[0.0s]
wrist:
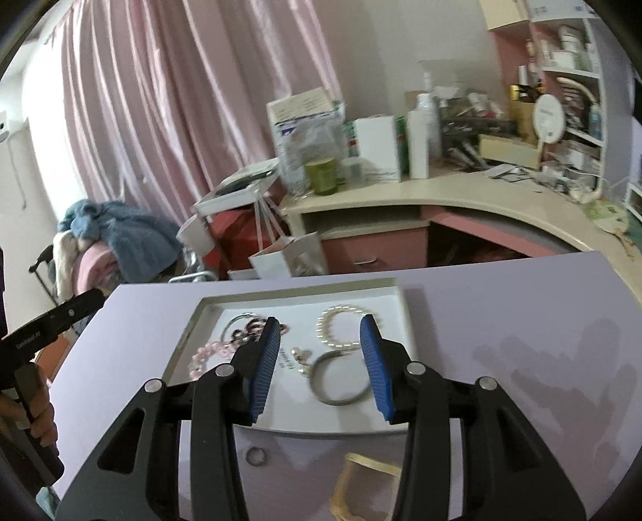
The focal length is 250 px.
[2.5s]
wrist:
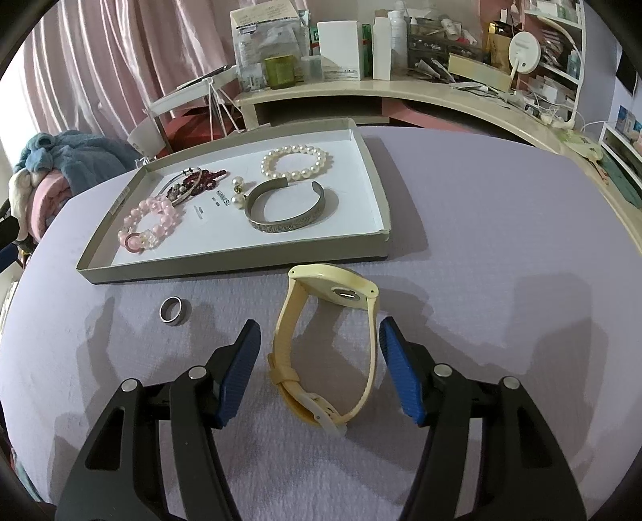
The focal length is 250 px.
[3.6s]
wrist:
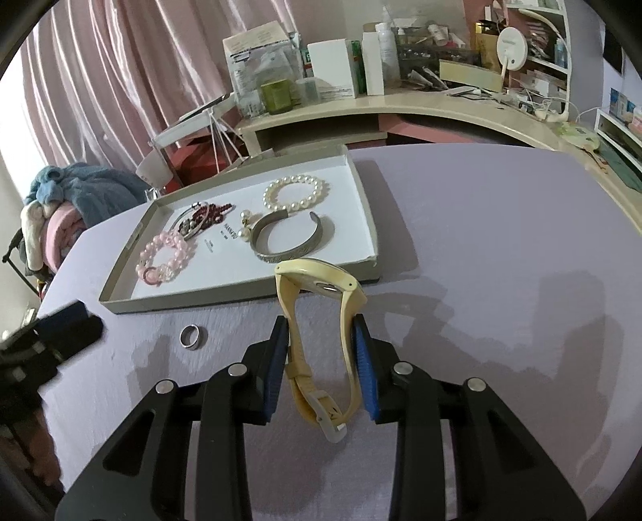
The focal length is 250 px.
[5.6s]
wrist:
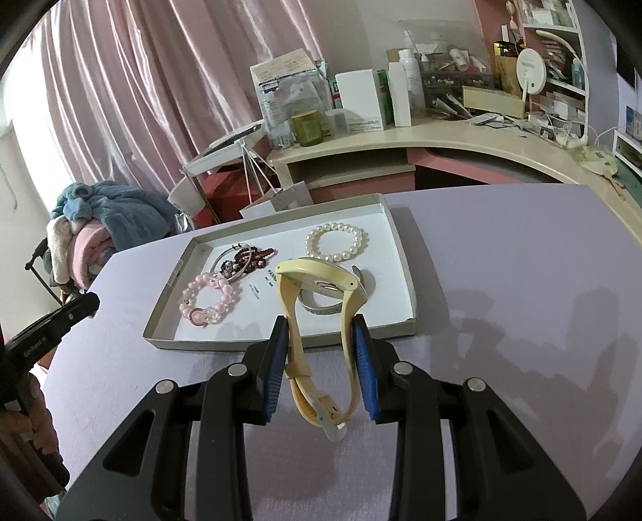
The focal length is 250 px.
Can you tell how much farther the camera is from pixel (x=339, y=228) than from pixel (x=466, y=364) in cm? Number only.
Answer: 15.4
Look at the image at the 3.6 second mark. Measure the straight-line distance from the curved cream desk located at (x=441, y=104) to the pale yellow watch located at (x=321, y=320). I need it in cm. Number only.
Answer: 62.3
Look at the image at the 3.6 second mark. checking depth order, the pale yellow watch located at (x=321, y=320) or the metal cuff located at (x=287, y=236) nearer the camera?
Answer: pale yellow watch
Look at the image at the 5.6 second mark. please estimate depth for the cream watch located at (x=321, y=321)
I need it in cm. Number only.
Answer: 22.6
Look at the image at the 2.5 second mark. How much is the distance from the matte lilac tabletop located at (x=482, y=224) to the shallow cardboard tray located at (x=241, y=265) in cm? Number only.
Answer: 19.1
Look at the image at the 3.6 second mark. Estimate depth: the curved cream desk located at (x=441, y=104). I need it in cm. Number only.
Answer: 48.3
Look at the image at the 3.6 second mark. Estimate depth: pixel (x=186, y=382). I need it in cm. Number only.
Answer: 15.2
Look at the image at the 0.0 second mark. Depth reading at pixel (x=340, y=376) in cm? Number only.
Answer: 24.2
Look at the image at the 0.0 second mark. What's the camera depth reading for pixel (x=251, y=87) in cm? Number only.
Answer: 77.9
